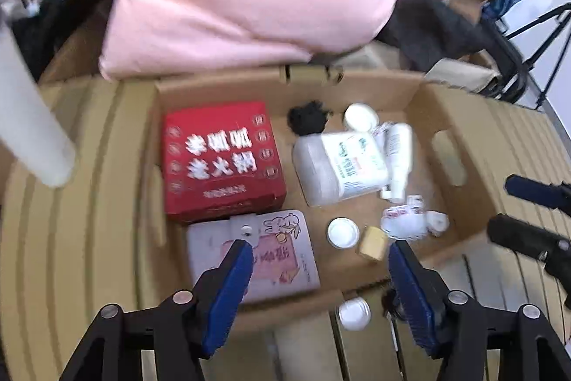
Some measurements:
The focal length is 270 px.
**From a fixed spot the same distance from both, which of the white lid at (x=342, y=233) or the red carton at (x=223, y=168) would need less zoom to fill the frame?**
the red carton

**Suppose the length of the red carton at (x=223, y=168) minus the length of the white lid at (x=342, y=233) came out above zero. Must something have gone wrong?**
no

